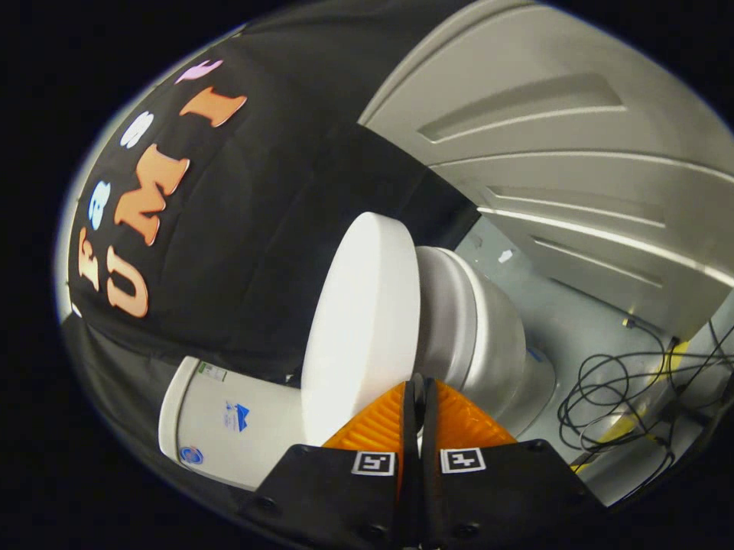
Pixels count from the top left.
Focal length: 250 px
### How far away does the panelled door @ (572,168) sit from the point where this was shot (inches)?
5

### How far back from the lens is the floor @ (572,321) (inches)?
15

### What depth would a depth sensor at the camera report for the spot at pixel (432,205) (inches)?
42

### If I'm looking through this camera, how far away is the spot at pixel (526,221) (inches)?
12

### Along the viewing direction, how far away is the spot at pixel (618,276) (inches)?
8

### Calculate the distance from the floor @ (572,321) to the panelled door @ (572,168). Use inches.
17

